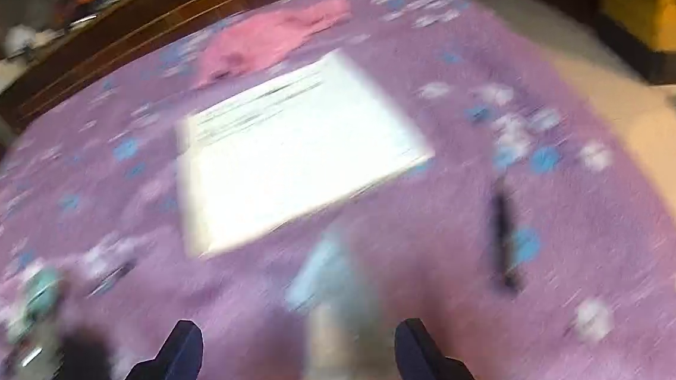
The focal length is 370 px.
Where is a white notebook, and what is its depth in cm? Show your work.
Location: (297, 144)
Endpoints: (182, 195), (391, 102)
Size in the image = sqrt((391 - 182)^2 + (195 - 102)^2) = 229 px
Real size: about 19.2 cm
Distance = focal length * real size / size in the image = 370 * 19.2 / 229 = 31.0 cm
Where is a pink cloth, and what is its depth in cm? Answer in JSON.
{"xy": [257, 41], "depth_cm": 40.2}
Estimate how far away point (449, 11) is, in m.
0.37
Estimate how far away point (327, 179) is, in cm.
25.7
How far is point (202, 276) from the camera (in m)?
0.24
